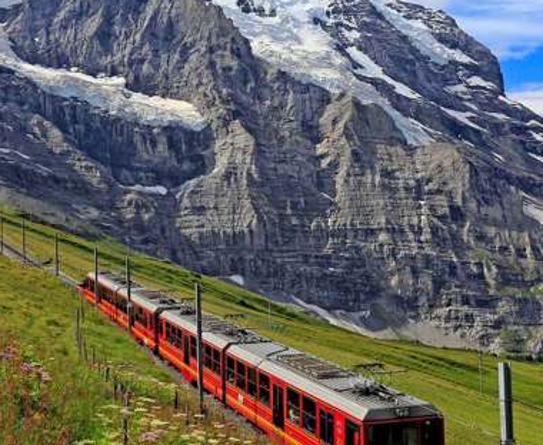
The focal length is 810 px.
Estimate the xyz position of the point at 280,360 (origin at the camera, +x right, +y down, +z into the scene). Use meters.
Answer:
(0.43, 5.92, 35.01)

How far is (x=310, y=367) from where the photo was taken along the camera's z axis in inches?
1322

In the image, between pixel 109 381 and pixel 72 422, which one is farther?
pixel 109 381

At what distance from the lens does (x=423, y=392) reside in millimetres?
70391

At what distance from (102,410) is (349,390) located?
10.8 m

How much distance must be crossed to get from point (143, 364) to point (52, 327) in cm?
639

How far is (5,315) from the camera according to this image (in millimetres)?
47545

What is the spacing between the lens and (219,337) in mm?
42174

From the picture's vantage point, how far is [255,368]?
35788mm

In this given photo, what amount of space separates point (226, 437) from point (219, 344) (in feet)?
59.9

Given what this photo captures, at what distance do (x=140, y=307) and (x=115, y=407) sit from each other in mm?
39207

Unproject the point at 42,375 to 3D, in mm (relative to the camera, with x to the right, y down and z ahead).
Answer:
(-5815, 3918, 21261)

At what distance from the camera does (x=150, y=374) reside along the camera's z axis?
44564 mm

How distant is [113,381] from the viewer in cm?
3038

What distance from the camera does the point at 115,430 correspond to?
63.2 feet

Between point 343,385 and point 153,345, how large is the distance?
88.2ft

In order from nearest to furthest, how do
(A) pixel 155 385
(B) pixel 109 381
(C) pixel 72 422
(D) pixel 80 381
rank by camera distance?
(C) pixel 72 422 < (D) pixel 80 381 < (B) pixel 109 381 < (A) pixel 155 385

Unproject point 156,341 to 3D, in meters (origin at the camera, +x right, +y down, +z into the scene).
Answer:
(-7.47, 7.83, 54.05)

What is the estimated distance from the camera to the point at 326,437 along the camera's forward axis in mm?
29204

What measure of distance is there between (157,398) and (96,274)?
143 ft

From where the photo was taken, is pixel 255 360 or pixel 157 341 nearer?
pixel 255 360

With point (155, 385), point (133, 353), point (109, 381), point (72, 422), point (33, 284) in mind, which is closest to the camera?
point (72, 422)

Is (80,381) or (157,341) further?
(157,341)
